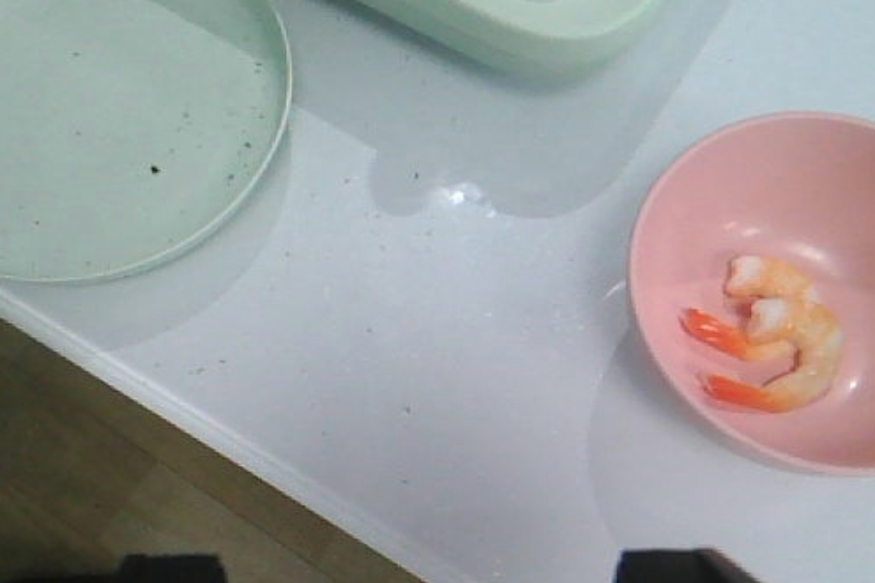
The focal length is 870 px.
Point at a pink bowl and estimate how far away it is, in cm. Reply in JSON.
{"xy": [836, 195], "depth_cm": 33.6}
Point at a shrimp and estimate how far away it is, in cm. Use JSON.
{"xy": [789, 324], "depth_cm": 32.9}
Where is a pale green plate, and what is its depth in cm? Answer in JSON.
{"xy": [59, 129], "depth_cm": 38.4}
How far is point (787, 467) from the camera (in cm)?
28.3
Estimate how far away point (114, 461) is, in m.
1.155
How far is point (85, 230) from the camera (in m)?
0.367
